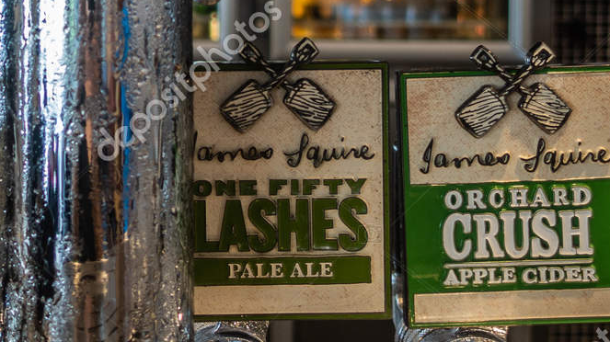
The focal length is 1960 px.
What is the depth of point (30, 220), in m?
0.805
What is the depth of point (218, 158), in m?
0.909
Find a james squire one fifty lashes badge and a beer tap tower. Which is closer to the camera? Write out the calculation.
James squire one fifty lashes badge: pixel (290, 188), depth ~ 91.3 cm
Beer tap tower: pixel (95, 220), depth ~ 79.8 cm
Comparison: 79.8 < 91.3
Answer: beer tap tower
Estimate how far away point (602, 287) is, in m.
0.926
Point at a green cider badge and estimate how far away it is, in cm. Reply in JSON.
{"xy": [513, 193], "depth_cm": 91.8}
